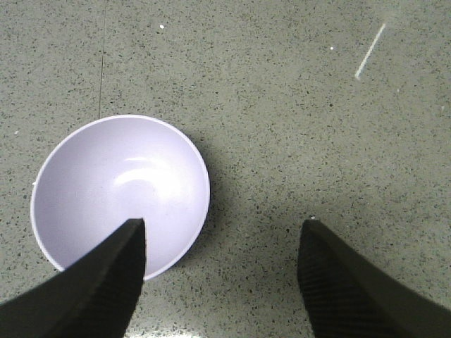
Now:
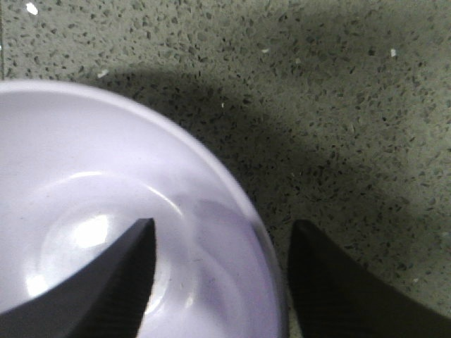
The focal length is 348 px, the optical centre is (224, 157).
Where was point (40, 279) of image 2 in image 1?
[107, 214]
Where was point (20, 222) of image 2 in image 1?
[102, 186]
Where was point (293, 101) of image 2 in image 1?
[220, 138]
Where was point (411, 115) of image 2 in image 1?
[269, 142]
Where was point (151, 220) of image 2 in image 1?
on the gripper
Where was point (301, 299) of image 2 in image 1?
on the gripper
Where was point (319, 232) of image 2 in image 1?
on the gripper
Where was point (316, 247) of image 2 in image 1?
on the gripper
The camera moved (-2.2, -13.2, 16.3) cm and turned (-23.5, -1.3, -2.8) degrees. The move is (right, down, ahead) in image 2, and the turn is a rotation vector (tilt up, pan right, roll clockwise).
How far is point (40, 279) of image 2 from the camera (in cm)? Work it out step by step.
Same point in image 1: (107, 214)
Lens distortion: small
Corrected for the turn = (107, 214) rotated by (23.5, 1.3, 2.8) degrees = (114, 63)
Parallax in y = 63 - 279 = -216 px
Pixels from centre = 63 - 157 = -94 px
Depth = (focal length * move down - pixels from centre * move ahead) / parallax = (348 * (-13.2) - (-94) * 16.3) / (-216) = (-4593.6 - (-1532.2)) / (-216) = -3061.4 / (-216) = 14.2 cm
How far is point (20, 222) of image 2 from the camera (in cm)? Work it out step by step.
Same point in image 1: (102, 186)
Lens distortion: small
Corrected for the turn = (102, 186) rotated by (23.5, 1.3, 2.8) degrees = (107, 33)
Parallax in y = 33 - 222 = -189 px
Pixels from centre = 33 - 157 = -124 px
Depth = (focal length * move down - pixels from centre * move ahead) / parallax = (348 * (-13.2) - (-124) * 16.3) / (-189) = (-4593.6 - (-2021.2)) / (-189) = -2572.4 / (-189) = 13.6 cm
